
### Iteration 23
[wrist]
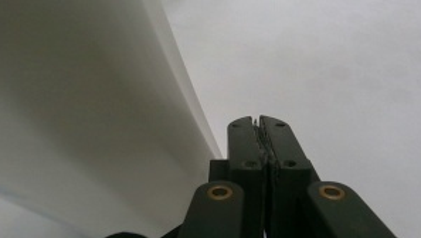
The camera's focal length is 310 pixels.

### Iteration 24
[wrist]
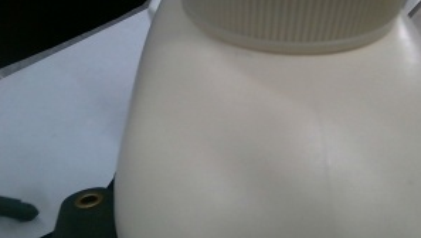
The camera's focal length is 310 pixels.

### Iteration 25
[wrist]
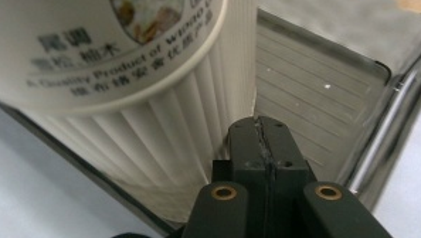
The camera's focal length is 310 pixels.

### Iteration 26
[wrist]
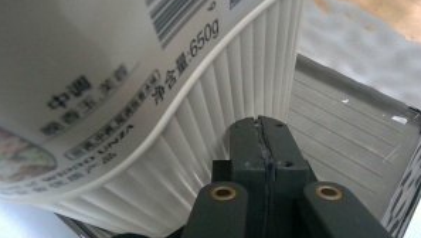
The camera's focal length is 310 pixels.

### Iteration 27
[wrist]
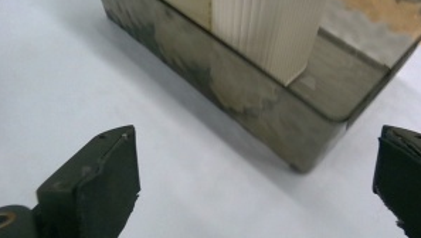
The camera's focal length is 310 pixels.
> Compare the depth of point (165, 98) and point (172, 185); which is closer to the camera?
point (172, 185)
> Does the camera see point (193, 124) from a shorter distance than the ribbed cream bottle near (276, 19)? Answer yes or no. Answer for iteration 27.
no
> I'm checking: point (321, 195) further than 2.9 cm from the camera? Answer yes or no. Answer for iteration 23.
yes
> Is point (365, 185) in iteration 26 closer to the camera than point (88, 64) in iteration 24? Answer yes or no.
yes
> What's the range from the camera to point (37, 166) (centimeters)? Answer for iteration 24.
37.2
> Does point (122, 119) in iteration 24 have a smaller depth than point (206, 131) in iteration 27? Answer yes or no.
no
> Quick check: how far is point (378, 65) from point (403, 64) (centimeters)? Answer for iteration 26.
1.3
